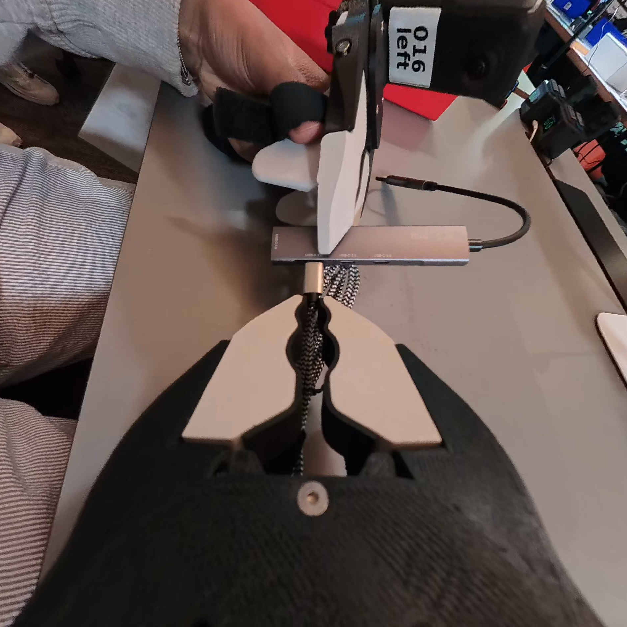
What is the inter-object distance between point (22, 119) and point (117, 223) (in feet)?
3.67

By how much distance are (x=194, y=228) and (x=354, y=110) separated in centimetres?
11.5

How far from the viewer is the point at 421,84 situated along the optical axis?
7.23 inches

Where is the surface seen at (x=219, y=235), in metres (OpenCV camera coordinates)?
(-0.062, -0.051, 0.177)

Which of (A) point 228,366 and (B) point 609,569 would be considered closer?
(A) point 228,366

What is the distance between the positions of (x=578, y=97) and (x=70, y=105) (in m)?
1.48

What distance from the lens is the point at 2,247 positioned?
207mm

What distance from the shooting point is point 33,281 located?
21.7 cm

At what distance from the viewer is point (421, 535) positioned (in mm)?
46

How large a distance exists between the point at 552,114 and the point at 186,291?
0.72m

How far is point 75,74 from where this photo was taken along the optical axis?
1009 millimetres

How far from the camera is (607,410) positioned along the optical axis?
0.861 ft

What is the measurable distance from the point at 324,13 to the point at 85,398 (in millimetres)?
371

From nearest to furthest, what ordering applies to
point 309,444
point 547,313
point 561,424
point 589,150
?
1. point 309,444
2. point 561,424
3. point 547,313
4. point 589,150

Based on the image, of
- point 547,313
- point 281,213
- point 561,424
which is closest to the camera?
point 281,213

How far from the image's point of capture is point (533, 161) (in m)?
0.47

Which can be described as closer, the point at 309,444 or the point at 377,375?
the point at 377,375

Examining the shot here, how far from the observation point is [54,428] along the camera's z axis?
21.1cm

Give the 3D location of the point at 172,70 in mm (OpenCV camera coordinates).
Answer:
(-94, -161, 179)

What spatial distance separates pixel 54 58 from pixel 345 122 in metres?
1.59

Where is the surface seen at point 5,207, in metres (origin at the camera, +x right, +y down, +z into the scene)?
(-0.244, -0.083, 0.212)

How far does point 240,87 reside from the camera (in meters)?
0.17
